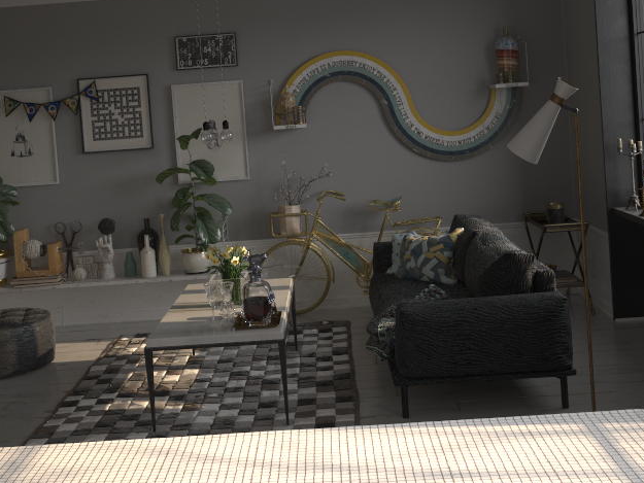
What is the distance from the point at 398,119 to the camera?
7250mm

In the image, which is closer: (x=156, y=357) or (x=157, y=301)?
(x=156, y=357)

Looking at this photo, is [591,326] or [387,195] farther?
[387,195]

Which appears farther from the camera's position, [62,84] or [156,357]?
[62,84]

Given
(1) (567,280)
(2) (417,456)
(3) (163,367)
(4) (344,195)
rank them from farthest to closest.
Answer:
(4) (344,195)
(1) (567,280)
(3) (163,367)
(2) (417,456)

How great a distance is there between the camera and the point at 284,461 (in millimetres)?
2332

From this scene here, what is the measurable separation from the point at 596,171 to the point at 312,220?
2.22m

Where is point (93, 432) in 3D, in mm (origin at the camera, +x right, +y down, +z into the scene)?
(-1203, 994, 4903)

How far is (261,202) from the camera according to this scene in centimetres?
739

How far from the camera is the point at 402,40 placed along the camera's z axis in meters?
7.19

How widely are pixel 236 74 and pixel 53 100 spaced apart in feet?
4.95

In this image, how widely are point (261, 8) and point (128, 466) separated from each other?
5362 millimetres

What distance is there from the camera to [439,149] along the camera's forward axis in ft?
23.9

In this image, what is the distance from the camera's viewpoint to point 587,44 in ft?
21.6

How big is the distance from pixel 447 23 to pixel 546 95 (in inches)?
38.5

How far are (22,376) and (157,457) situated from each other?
13.3 ft

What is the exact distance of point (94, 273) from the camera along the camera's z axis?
738cm

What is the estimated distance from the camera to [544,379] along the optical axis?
17.6 feet

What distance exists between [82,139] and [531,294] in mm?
4033

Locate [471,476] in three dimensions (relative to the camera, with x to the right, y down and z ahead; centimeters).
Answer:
(34, 53, 218)

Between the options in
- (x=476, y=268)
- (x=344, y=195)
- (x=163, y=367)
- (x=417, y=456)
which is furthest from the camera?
(x=344, y=195)

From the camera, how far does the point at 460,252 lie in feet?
19.8

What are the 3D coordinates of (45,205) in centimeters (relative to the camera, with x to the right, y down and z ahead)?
(-226, -29, 740)
